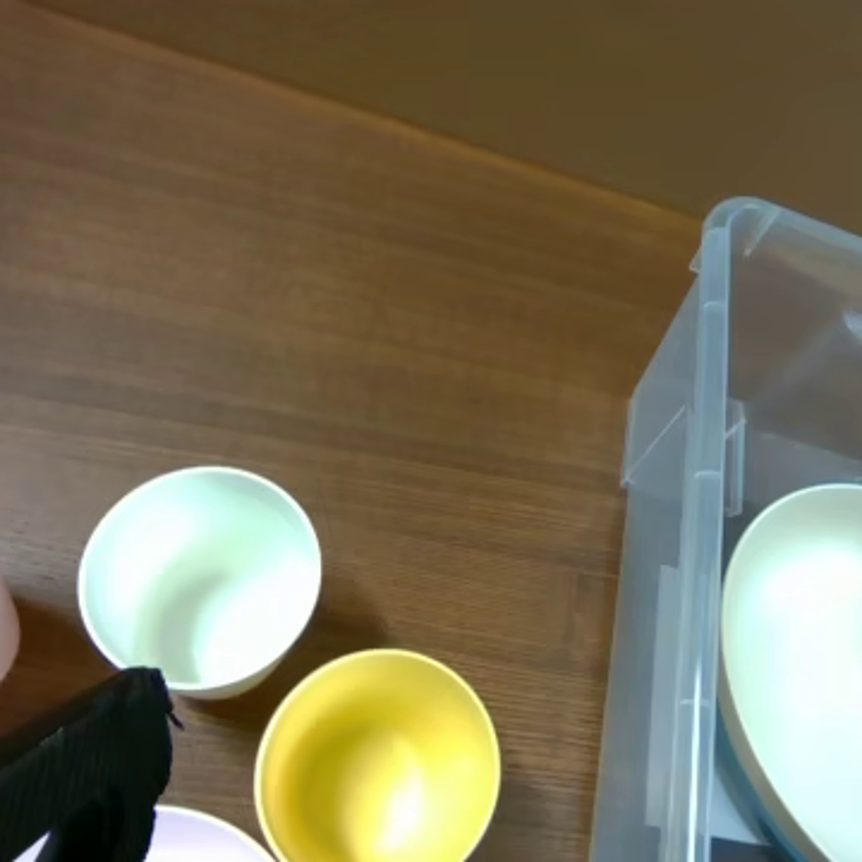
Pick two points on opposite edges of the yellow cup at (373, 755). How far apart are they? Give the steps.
Physical size ≈ 7.6 cm
Edge pixels: (259, 755), (499, 755)
Apparent size = 499 − 259 = 240 px
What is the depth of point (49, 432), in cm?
34.7
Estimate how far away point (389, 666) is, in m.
0.266
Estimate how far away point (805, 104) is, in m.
0.464
